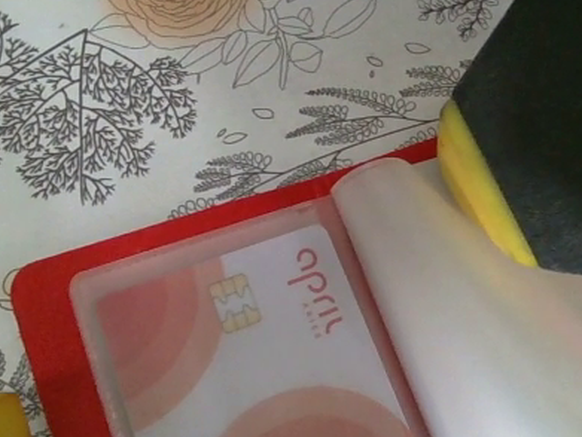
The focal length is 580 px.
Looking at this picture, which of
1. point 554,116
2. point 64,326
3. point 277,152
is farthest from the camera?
point 277,152

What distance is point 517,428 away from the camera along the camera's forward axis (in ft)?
0.413

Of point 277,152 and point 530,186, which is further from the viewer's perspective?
point 277,152

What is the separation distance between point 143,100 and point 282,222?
1.95 inches

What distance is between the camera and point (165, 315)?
4.93 inches

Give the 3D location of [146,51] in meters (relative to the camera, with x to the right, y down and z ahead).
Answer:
(-0.038, -0.044, 0.153)

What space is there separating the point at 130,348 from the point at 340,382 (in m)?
0.046

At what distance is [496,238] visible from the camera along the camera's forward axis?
110 millimetres

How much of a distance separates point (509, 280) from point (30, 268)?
0.358 ft

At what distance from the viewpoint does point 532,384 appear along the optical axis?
0.129 meters

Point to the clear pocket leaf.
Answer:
(493, 338)

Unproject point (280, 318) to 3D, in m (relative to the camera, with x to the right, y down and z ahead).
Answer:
(-0.002, 0.022, 0.129)

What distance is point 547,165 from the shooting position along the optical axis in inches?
3.72

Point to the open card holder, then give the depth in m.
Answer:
(45, 367), 0.122 m

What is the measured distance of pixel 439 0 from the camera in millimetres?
165

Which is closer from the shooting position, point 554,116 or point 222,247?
point 554,116

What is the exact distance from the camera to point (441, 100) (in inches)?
6.19

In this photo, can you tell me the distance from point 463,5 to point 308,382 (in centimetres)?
11.5

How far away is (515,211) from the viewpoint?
0.104 metres
